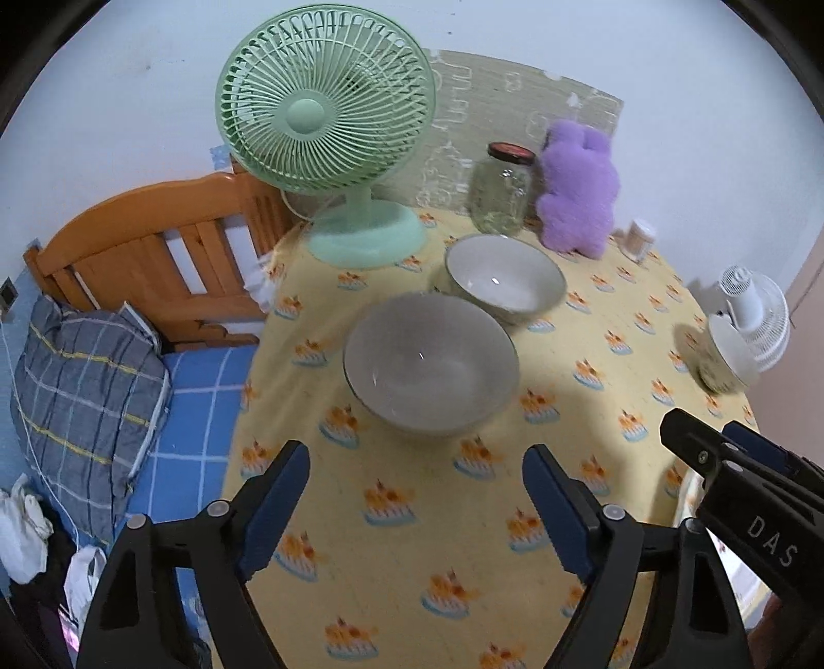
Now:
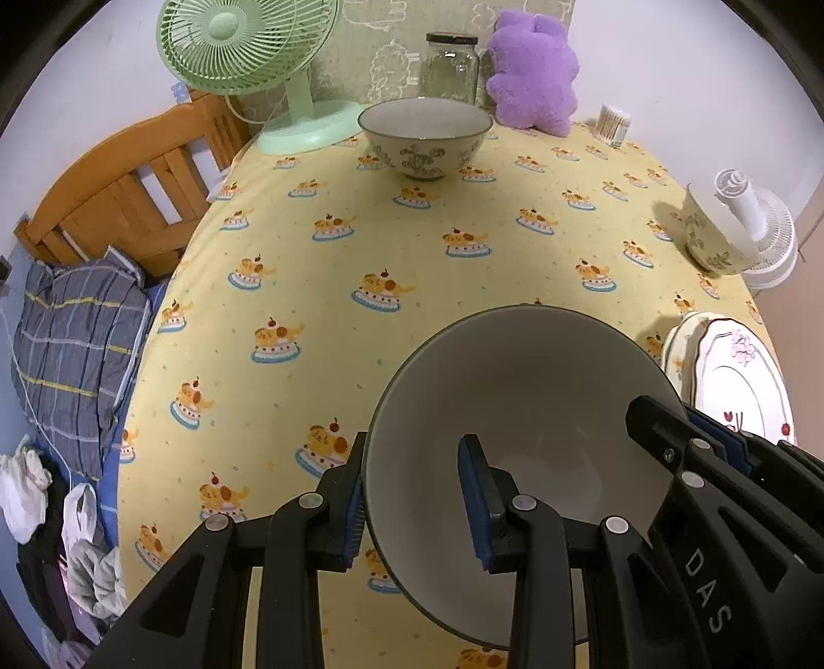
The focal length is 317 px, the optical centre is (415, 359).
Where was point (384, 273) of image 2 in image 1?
[477, 440]
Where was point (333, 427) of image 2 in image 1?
[451, 577]
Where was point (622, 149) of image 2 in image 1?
[645, 264]
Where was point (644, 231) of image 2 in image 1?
[666, 365]
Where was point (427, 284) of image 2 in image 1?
[513, 451]
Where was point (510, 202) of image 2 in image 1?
[567, 355]
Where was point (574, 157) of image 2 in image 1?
[610, 287]
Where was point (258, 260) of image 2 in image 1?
[349, 412]
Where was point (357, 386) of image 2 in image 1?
[467, 544]
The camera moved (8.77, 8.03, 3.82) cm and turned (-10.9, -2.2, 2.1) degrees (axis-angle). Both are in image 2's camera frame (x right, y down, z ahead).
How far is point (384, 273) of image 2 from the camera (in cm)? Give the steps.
Match in image 1: (477, 440)
Lens distortion: small
Corrected for the turn = (477, 440) rotated by (10.9, 2.2, -2.1) degrees = (490, 376)
Parallax in x = 490 - 384 = 106 px
Pixels from centre = 490 - 415 = 75 px
Depth = (focal length * move right - pixels from centre * move ahead) / parallax = (317 * 8.77 - 75 * 3.82) / 106 = (2780.09 - 286.5) / 106 = 2493.59 / 106 = 23.5 cm
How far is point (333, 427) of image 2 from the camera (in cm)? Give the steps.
Match in image 1: (451, 577)
Lens distortion: too large to triangulate
Depth by eye: about 18.0 cm
